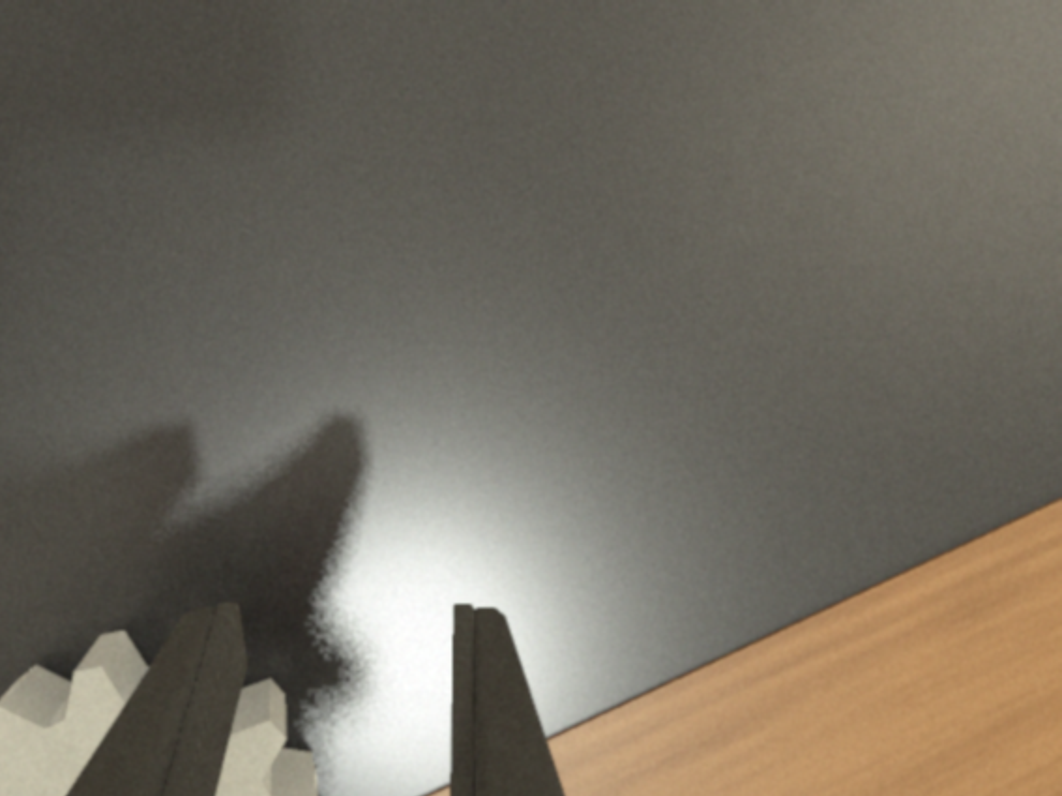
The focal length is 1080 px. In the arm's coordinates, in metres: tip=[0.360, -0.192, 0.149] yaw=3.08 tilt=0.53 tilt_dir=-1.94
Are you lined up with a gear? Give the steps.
Gear: pixel (59, 750)
Spot straight below the gripper: (322, 547)
Offset right in the picture ≈ -0.030 m
Offset up in the picture ≈ -0.020 m
Picture right, in the arm's axes = (cos(yaw), sin(yaw)) = (cos(3.08), sin(3.08)) = (-0.998, 0.062)
Picture up, in the arm's axes = (-sin(yaw), cos(yaw)) = (-0.062, -0.998)
Move = offset right · picture right + offset up · picture up = -0.030 · (-0.998, 0.062) + (-0.020) · (-0.062, -0.998) = (0.031, 0.018) m
Target = tip + move = (0.360, -0.192) + (0.031, 0.018) = (0.391, -0.174) m
Distance to move = √(0.031² + 0.018²) = 0.036 m
Lined up (within 0.02 m)? 0.036 ≥ 0.02, so no
